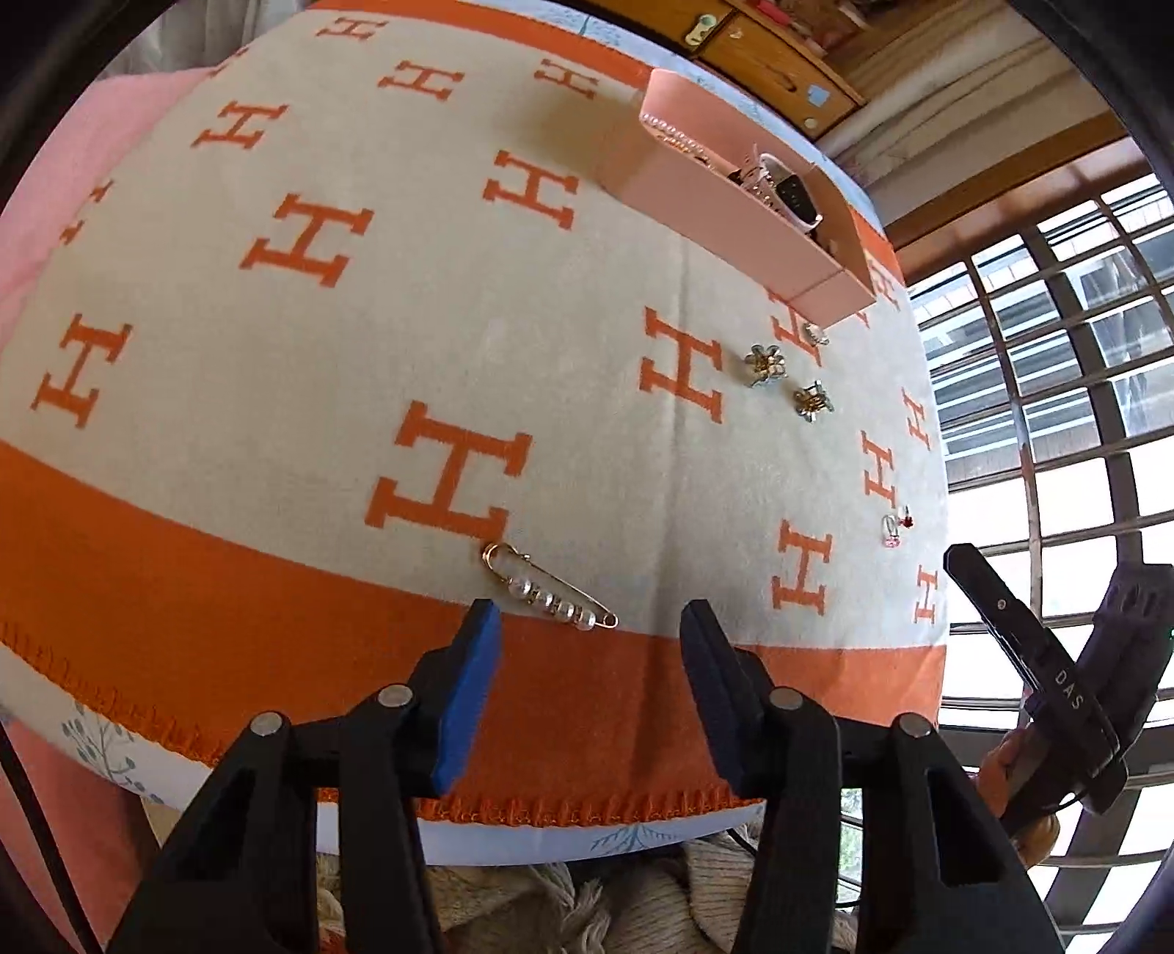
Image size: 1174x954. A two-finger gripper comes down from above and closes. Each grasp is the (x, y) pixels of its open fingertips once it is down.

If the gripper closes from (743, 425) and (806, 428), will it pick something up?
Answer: No

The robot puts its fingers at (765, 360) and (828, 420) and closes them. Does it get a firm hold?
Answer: No

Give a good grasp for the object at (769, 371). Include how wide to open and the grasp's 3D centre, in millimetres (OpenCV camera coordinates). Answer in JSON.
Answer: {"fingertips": [[727, 365], [791, 374]], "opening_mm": 51, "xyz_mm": [92, -67, 215]}

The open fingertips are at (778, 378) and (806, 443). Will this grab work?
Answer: No

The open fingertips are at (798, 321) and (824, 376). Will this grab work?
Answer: No

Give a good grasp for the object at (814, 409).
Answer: [[797, 370], [824, 434]]

